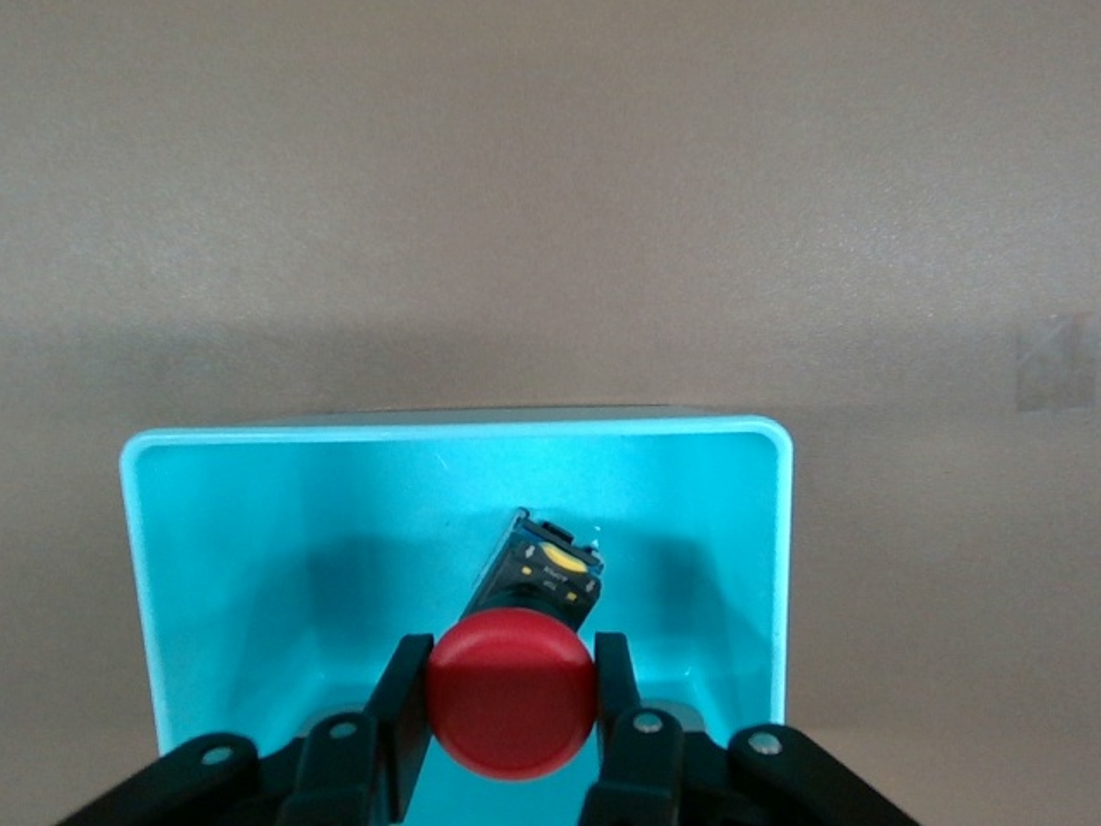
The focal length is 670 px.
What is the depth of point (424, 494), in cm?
21.5
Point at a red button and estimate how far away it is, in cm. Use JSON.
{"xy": [510, 671], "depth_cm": 14.2}
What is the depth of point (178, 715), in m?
0.15
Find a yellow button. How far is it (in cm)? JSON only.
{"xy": [556, 554], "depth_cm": 18.8}
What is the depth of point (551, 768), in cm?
14.4
